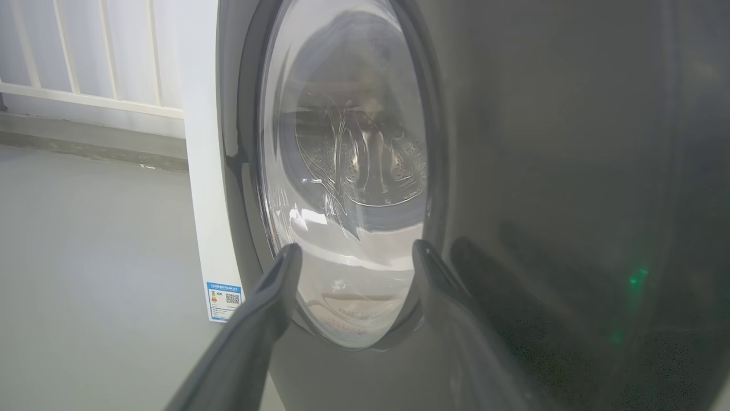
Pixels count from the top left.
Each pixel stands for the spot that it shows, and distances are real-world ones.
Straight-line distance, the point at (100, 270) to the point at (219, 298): 38.4 cm.
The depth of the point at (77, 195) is 89.9 cm.
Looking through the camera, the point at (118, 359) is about 49.7 cm away.
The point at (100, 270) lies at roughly 66.8 cm from the camera.
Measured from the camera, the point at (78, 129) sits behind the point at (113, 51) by 15.4 cm.
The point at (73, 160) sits 109.1 cm from the camera.
